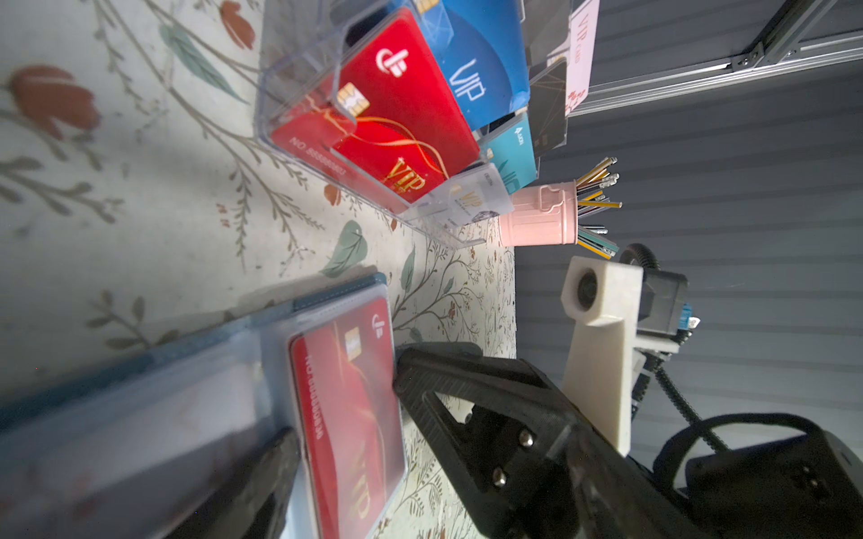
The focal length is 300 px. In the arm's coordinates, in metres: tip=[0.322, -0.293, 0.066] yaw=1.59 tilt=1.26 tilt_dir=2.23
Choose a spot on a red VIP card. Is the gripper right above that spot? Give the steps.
Red VIP card: at (343, 354)
Going straight down, the gripper lands at: (329, 429)
Offset right in the image ≈ 0.004 m
Offset up in the image ≈ 0.024 m
Image right, in the arm's axes = (cos(yaw), sin(yaw)) = (cos(1.59), sin(1.59)) = (-0.019, 1.000)
Image up, in the arm's axes = (-sin(yaw), cos(yaw)) = (-1.000, -0.019)
Move = offset right × image right + offset up × image up = 0.004 × (-0.019, 1.000) + 0.024 × (-1.000, -0.019) = (-0.024, 0.004) m
New position = tip + move = (0.322, -0.293) + (-0.024, 0.004) = (0.298, -0.289) m
Distance to move = √((-0.024)² + 0.004²) = 0.024 m
Lined up (within 0.02 m)? 0.024 ≥ 0.02, so no
